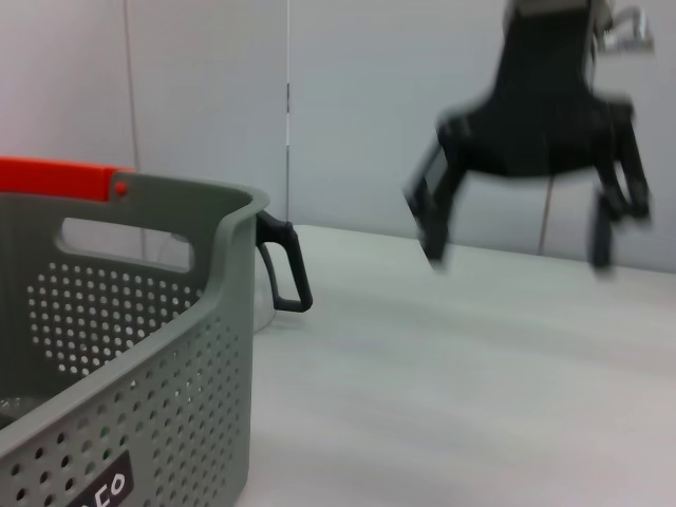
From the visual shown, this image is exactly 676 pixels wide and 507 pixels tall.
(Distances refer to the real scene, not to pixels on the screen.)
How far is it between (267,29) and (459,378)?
1.806 feet

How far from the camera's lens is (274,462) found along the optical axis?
0.441m

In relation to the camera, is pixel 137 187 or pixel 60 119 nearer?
pixel 137 187

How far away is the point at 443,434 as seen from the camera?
0.477 meters

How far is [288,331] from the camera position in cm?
63.4

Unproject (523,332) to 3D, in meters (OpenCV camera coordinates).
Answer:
(0.194, 0.075, 0.650)

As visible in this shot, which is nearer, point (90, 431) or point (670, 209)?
point (90, 431)

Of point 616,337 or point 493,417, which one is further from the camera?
point 616,337

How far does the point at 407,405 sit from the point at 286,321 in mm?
184

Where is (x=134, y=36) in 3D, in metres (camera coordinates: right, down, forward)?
(-0.181, -0.205, 0.600)

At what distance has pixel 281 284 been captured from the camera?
74.3 centimetres

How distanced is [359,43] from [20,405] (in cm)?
63.8

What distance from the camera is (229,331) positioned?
349 mm

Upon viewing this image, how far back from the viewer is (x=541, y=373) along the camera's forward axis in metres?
0.570

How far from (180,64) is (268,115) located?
24.2 centimetres

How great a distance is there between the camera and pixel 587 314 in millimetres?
697

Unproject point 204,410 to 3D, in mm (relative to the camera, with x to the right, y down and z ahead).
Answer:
(-65, 79, 332)

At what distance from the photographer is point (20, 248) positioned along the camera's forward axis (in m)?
0.464

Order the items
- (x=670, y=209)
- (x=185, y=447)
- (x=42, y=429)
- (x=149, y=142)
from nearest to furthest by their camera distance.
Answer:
(x=42, y=429)
(x=185, y=447)
(x=149, y=142)
(x=670, y=209)

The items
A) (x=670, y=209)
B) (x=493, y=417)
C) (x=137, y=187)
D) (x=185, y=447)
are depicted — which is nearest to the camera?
(x=185, y=447)

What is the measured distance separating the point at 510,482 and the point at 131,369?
11.15 inches

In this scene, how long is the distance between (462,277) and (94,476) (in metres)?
0.603

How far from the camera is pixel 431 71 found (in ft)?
2.881
